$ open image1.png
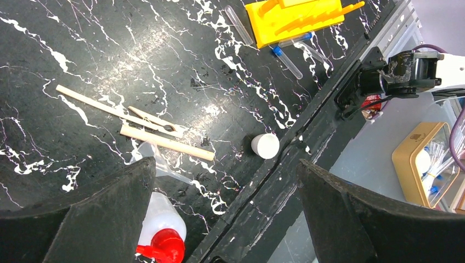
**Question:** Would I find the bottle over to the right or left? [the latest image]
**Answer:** left

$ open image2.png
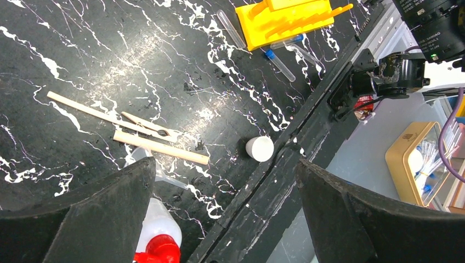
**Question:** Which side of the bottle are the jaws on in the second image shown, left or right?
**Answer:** right

